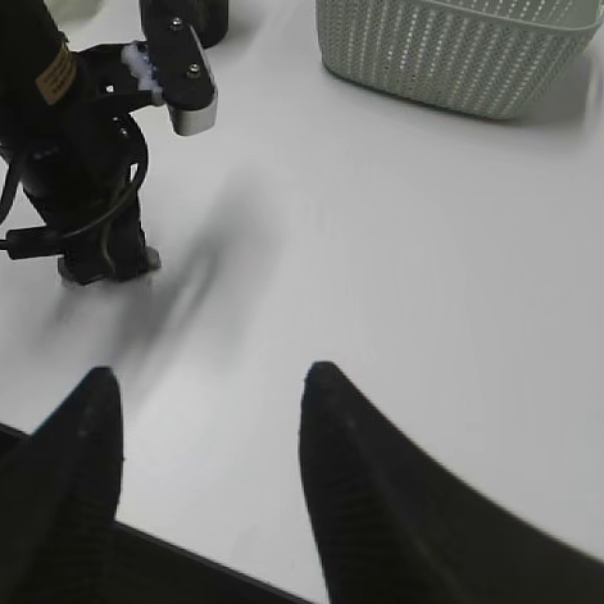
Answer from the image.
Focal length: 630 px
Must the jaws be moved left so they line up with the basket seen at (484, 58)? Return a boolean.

False

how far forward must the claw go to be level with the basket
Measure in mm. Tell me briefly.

About 352 mm.

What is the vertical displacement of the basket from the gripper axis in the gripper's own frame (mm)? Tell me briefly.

Just 34 mm up.

